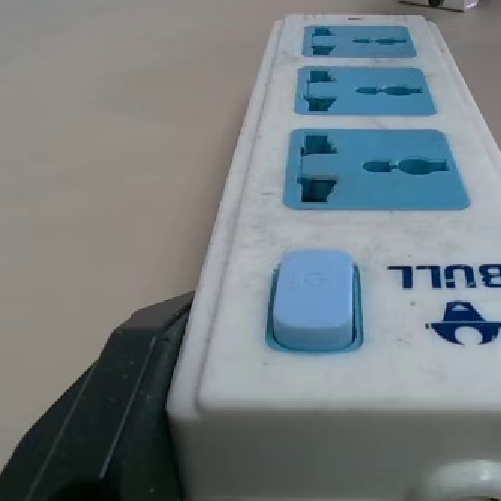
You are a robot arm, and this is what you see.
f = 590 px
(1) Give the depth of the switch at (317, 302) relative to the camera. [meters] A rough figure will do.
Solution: 0.08 meters
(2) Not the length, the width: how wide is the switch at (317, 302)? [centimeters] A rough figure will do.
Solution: 1 centimeter
